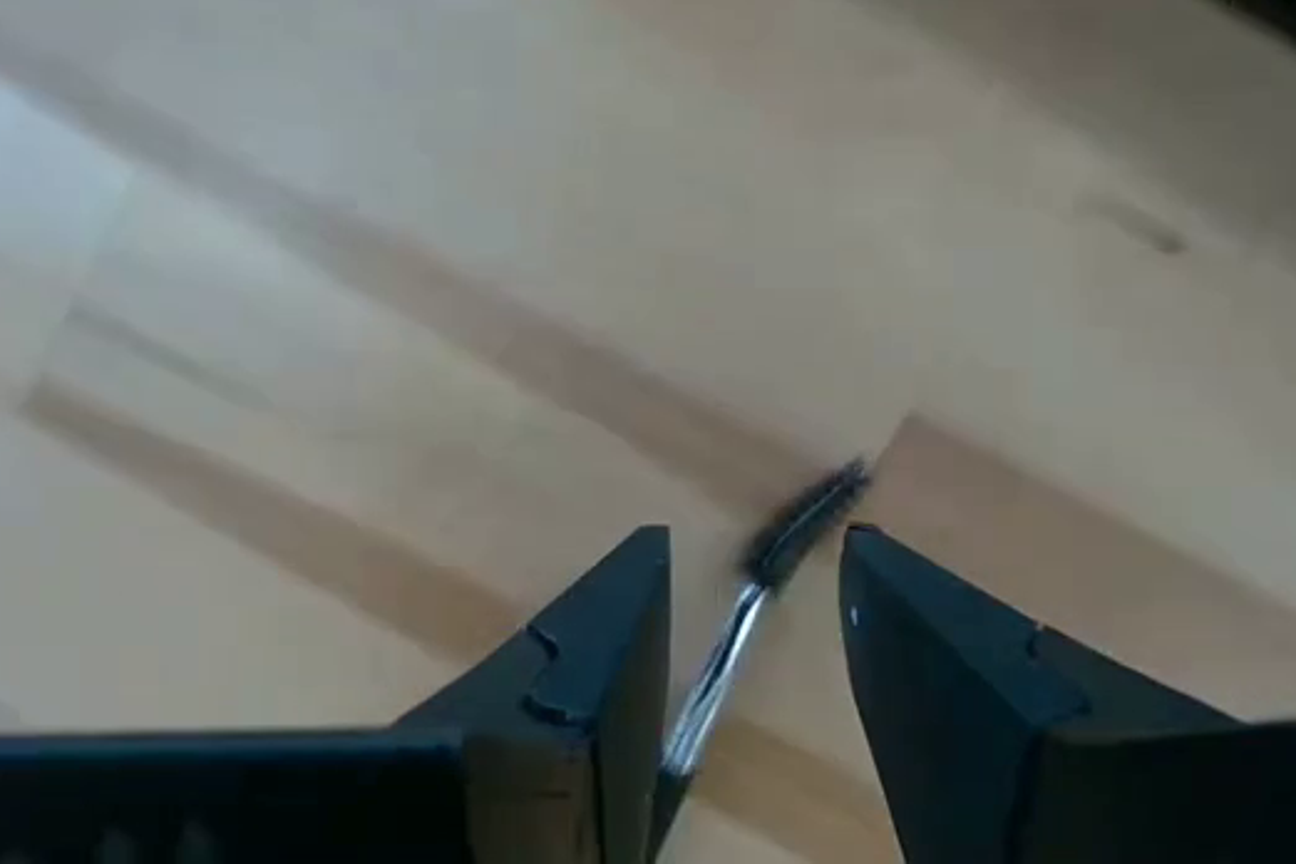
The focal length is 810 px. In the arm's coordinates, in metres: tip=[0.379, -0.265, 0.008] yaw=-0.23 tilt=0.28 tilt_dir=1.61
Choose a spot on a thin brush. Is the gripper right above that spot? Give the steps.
Thin brush: pixel (798, 530)
Spot straight below the gripper: (770, 541)
Gap right in the image ≈ 0.004 m
Gap up in the image ≈ 0.002 m
Image right, in the arm's axes = (cos(yaw), sin(yaw)) = (cos(-0.23), sin(-0.23)) = (0.974, -0.228)
Image up, in the arm's axes = (-sin(yaw), cos(yaw)) = (0.228, 0.974)
Move = gap right * image right + gap up * image up = 0.004 * (0.974, -0.228) + 0.002 * (0.228, 0.974) = (0.004, 0.001) m
Goal = tip + move = (0.379, -0.265) + (0.004, 0.001) = (0.383, -0.264) m
Distance to move = sqrt(0.004^2 + 0.001^2) = 0.004 m
Lined up (within 0.02 m)? 0.004 < 0.02, so yes
